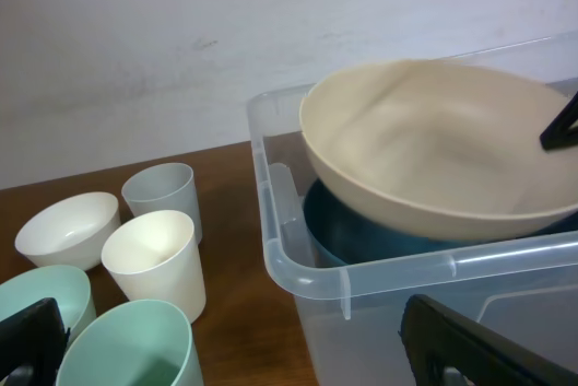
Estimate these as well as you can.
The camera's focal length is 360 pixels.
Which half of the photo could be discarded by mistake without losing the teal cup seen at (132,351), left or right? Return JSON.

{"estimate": "right"}

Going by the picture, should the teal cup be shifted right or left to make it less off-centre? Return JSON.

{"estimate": "right"}

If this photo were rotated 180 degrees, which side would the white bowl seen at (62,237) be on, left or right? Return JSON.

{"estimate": "right"}

